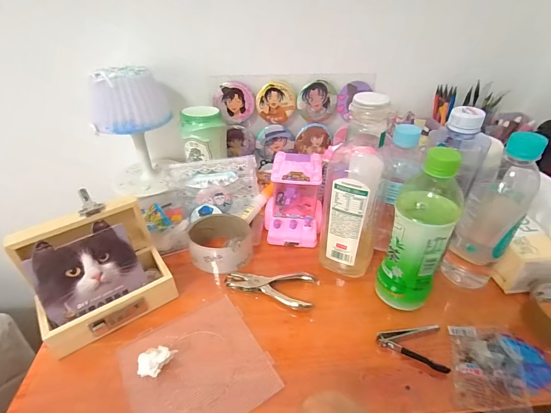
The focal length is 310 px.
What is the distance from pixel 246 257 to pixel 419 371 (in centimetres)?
26.0

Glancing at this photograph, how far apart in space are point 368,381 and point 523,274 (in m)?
0.241

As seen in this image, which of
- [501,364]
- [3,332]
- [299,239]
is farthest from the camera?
[3,332]

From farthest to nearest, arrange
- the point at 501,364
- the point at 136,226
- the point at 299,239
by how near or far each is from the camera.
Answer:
the point at 299,239, the point at 136,226, the point at 501,364

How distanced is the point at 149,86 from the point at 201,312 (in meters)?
0.325

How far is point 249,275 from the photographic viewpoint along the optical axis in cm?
44.7

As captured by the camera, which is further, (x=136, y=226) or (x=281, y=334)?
(x=136, y=226)

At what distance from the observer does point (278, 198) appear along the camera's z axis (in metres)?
0.527

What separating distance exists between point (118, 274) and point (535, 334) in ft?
1.694

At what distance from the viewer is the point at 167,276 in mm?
402

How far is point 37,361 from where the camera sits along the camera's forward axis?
351 millimetres

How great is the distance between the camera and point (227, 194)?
1.768ft

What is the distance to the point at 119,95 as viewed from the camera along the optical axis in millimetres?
428

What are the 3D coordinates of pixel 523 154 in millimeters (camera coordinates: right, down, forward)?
(265, -56, 335)

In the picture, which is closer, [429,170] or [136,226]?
[429,170]

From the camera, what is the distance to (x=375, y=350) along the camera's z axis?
36.9cm

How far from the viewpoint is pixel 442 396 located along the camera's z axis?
0.332 m

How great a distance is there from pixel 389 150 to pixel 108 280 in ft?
1.309

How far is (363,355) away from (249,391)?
13.6cm

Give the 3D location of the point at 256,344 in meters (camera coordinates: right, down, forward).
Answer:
(-0.023, 0.164, 0.373)

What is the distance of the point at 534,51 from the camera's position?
0.563m

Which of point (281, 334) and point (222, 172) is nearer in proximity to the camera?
point (281, 334)

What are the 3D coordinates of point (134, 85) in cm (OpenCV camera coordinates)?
(-19.6, -16.9, 43.7)
